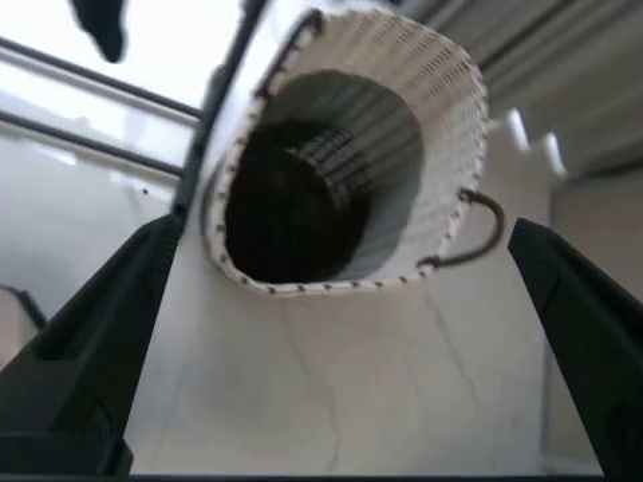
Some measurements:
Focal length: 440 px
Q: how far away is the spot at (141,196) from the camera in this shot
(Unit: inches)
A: Approx. 33.6 in
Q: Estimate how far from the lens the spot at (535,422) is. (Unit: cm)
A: Approx. 116.7 cm
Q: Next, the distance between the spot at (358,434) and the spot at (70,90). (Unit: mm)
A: Approx. 925 mm
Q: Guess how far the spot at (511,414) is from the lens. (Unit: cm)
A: Approx. 113.6 cm
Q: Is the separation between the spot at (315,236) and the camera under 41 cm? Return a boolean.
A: False
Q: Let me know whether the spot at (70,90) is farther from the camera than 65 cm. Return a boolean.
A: True
